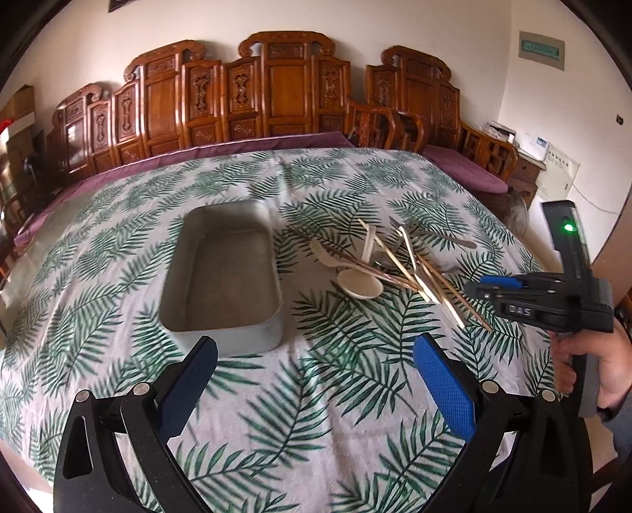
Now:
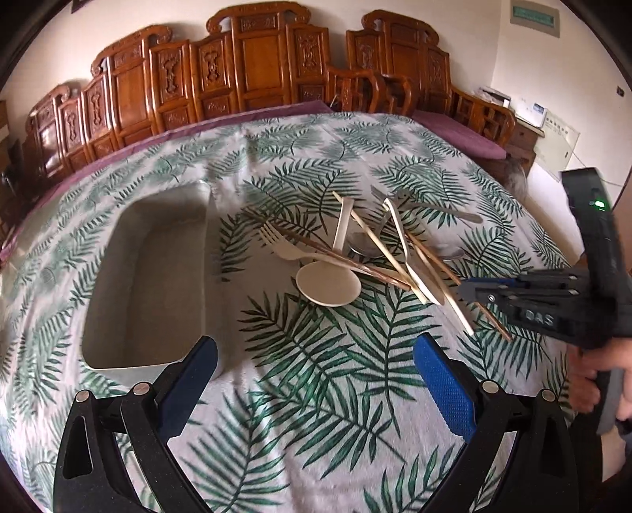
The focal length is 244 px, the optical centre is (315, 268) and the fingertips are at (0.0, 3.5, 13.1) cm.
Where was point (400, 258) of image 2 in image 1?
[410, 271]
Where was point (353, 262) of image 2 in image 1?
[377, 270]
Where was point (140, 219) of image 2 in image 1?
[201, 225]
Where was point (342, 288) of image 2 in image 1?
[370, 286]
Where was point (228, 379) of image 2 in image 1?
[284, 349]
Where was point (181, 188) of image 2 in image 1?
[239, 203]
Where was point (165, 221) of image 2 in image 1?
[219, 229]
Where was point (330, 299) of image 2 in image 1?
[363, 292]
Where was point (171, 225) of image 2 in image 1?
[225, 233]
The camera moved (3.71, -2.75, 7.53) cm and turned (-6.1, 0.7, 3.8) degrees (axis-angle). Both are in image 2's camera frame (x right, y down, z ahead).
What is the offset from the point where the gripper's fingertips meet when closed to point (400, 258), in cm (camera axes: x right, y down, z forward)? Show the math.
In image 1: (410, 271)
Lens distortion: small
With the camera's turn undone = (410, 271) rotated by (6.1, -0.7, -3.8) degrees = (406, 239)
Parallax in y = 239 - 258 = -19 px
Pixels from centre = 239 - 268 = -29 px
Depth = (focal length · move down - pixels from centre · move ahead) / parallax = (244 · (-2.75) - (-29) · 7.53) / (-19) = (-671 - (-218.37)) / (-19) = -452.63 / (-19) = 23.8 cm
Right of the camera ≈ 8.6 cm
Down from the camera ≈ -1.0 cm
Offset = (right, down, depth) - fingertips = (8.6, -1.0, 23.8) - (0.0, 3.5, 13.1) = (8.6, -4.5, 10.7) cm
Is that point where the fingertips would close? no
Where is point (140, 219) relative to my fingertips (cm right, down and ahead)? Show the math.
In image 1: (201, 225)
Lens distortion: too large to triangulate
Depth by eye ≈ 23.7 cm
Right of the camera ≈ -21.4 cm
Down from the camera ≈ -6.0 cm
Offset = (right, down, depth) - fingertips = (-21.4, -6.0, 23.7) - (0.0, 3.5, 13.1) = (-21.4, -9.5, 10.6) cm
Is that point where the fingertips would close? no
